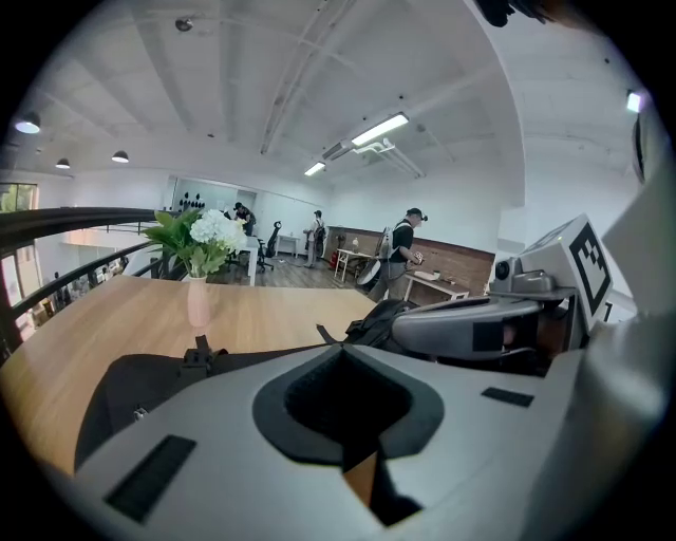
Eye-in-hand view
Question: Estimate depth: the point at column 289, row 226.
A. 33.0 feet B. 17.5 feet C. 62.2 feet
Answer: B

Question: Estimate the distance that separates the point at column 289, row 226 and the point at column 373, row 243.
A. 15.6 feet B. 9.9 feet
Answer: B

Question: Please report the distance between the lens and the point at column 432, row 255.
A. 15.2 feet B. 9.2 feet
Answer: B

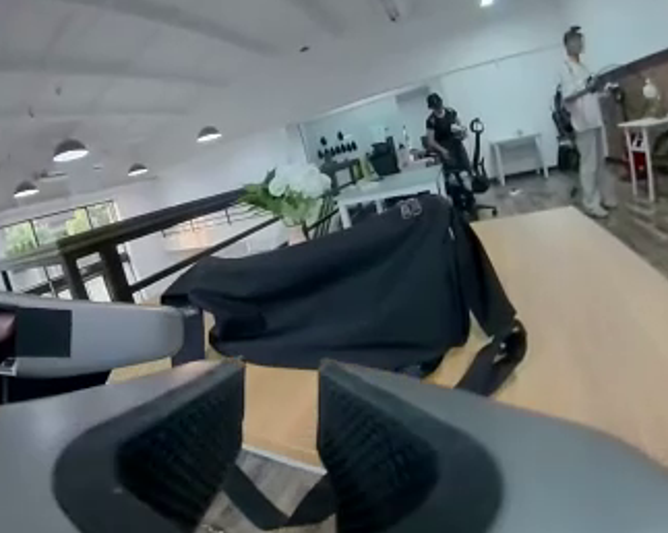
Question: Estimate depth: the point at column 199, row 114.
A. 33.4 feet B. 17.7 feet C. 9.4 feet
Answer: B

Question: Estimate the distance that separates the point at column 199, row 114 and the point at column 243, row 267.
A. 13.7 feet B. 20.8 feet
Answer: B

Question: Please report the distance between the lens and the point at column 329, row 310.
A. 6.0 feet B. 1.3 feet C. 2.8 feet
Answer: B

